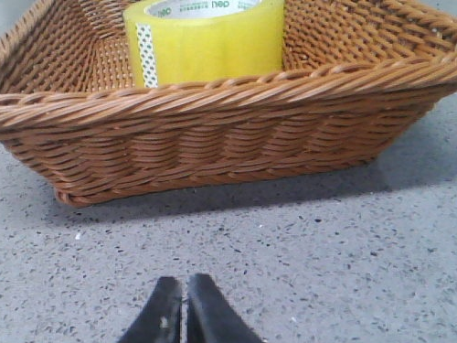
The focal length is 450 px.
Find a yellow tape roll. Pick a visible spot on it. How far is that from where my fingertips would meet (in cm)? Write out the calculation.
Where the fingertips would meet: pixel (179, 329), depth ≈ 11.6 cm
Yellow tape roll: pixel (183, 40), depth ≈ 27.4 cm
Ahead = object depth - fingertip depth = 27.4 - 11.6 = 15.8 cm
Right of the fingertips ≈ 0.2 cm
Down from the fingertips ≈ -13.0 cm
Straight-line distance = √(ahead² + right² + down²) = √(15.8² + 0.2² + (-13.0)²) = 20.5 cm
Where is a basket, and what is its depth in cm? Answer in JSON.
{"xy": [369, 64], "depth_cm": 18.3}
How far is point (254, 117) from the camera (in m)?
0.188
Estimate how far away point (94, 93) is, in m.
0.180
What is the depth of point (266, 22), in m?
0.283
